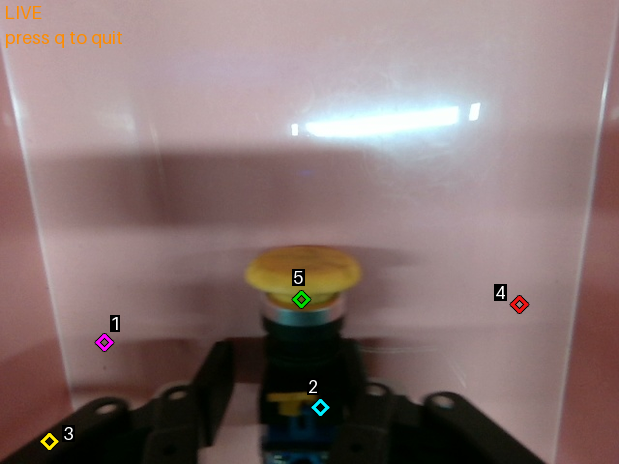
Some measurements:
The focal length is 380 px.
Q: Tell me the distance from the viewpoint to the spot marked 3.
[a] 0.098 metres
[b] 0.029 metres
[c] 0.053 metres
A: [a]
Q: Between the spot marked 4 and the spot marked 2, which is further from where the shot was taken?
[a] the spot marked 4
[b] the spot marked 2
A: [a]
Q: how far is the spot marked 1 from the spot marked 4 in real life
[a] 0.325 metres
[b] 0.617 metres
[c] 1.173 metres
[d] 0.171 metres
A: [d]
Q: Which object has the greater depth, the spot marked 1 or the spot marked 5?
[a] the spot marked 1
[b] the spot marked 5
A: [a]
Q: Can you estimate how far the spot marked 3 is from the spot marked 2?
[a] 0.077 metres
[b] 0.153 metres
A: [a]
